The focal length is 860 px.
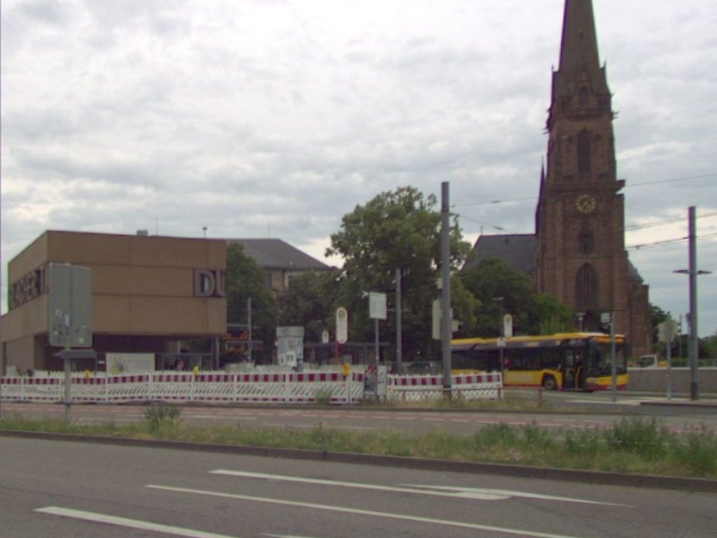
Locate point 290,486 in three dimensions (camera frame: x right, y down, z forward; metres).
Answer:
(-0.76, 2.35, 9.41)

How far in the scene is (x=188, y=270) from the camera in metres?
42.0

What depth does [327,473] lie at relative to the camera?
1056 centimetres

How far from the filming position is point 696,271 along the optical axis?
35014 mm

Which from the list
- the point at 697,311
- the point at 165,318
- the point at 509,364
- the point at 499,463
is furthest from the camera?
the point at 509,364

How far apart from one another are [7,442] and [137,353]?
30.1 metres

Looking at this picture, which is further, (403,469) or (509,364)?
(509,364)

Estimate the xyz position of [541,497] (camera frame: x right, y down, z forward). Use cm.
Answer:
(179, 220, 877)

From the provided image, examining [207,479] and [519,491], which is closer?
[519,491]

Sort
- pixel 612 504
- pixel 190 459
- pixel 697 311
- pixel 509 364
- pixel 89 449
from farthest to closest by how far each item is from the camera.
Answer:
pixel 509 364 → pixel 697 311 → pixel 89 449 → pixel 190 459 → pixel 612 504

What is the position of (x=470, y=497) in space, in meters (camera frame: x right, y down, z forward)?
(1.10, 2.22, 8.74)

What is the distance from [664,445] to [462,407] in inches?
612

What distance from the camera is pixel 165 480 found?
992 centimetres

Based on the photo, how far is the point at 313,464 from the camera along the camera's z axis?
11358mm

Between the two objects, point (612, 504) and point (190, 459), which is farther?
point (190, 459)

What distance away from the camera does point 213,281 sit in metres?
42.8

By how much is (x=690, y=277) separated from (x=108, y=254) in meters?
24.8

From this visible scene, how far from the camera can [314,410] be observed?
2611 centimetres

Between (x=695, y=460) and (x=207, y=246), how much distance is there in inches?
1364

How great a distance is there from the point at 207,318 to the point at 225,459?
30762 mm

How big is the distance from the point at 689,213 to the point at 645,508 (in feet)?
94.5

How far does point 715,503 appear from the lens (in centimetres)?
850

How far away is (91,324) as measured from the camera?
17.3 meters
